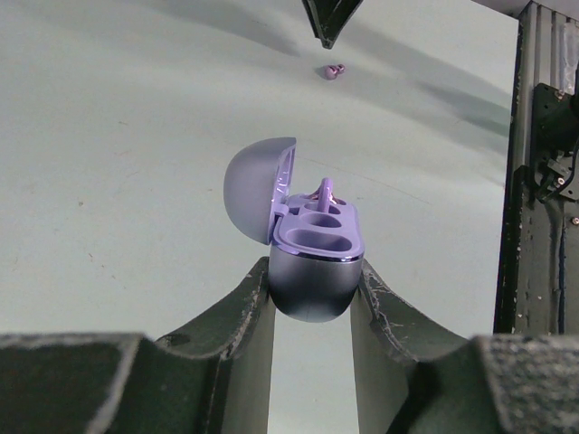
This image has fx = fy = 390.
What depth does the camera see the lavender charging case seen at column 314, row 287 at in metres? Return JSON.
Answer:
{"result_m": 0.111}
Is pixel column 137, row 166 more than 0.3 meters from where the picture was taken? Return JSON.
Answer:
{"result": true}
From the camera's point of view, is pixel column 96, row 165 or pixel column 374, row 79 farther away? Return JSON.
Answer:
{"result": "pixel column 374, row 79"}
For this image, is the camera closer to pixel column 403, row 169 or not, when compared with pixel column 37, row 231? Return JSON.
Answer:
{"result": false}
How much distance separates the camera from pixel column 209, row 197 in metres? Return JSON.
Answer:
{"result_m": 0.428}
